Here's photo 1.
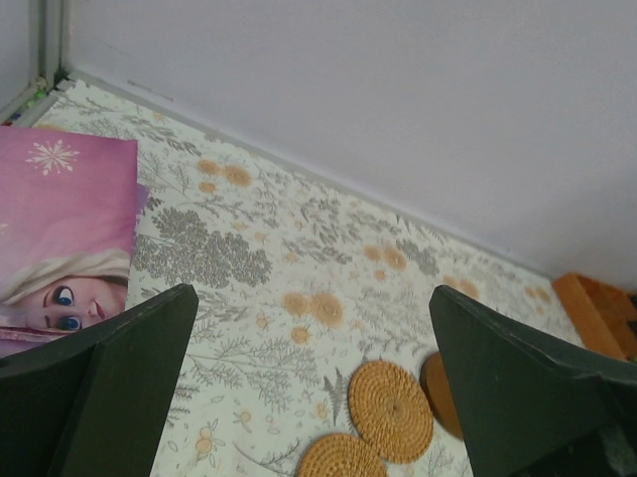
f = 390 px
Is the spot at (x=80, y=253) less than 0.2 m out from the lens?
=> No.
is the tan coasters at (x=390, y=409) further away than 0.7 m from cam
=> No.
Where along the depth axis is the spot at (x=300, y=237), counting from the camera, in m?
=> Approximately 0.521 m.
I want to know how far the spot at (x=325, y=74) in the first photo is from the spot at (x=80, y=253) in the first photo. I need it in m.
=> Approximately 0.370 m.
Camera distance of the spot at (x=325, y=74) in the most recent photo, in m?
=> Approximately 0.528 m.
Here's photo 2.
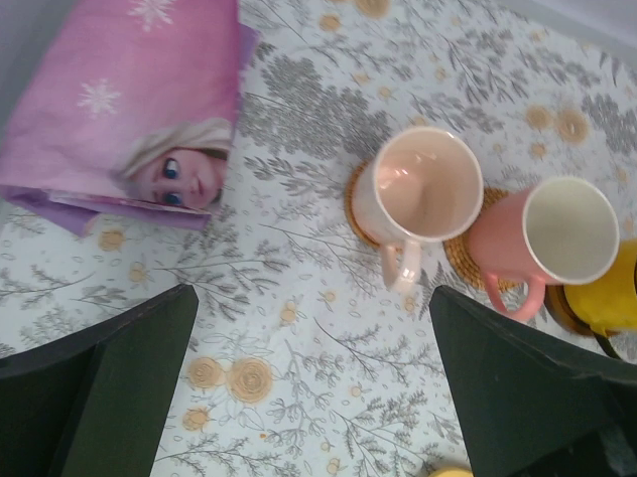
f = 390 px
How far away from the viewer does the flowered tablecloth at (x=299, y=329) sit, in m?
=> Approximately 0.357 m.
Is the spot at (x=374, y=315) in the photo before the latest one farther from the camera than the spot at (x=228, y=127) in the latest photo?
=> Yes.
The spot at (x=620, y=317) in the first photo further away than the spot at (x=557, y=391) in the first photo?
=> Yes.
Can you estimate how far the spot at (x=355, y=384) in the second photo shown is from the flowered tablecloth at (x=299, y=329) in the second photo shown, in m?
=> Approximately 0.072 m.
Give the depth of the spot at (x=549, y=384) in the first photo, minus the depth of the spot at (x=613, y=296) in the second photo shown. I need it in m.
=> -0.255 m.
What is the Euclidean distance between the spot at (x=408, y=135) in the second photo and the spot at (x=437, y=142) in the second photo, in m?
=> Approximately 0.028 m.
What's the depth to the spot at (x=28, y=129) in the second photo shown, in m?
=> Approximately 0.319 m.
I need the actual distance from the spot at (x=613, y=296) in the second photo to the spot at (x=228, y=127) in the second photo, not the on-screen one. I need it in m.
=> Approximately 0.367 m.
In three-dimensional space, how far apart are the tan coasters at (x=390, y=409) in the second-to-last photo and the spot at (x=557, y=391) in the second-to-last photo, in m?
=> Approximately 0.374 m.
